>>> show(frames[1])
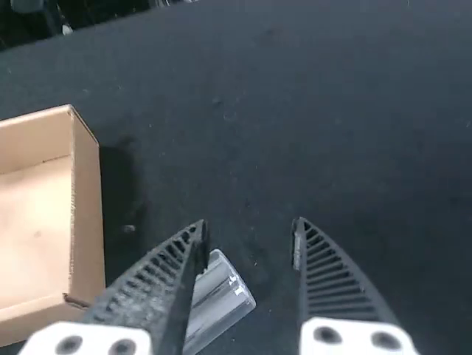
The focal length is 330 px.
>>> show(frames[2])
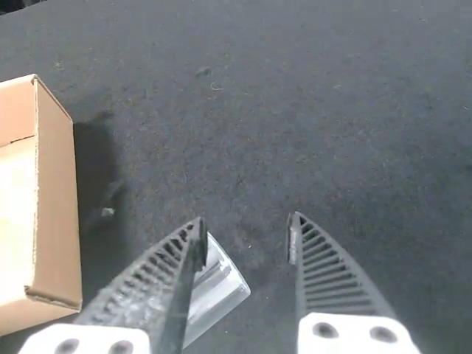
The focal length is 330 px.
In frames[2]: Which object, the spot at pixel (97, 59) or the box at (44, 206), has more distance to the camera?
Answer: The spot at pixel (97, 59).
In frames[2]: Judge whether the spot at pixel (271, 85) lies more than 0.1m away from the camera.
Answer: Yes.
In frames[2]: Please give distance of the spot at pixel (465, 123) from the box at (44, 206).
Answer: About 0.26m.
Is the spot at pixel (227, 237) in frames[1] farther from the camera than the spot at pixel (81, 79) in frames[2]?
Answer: No.
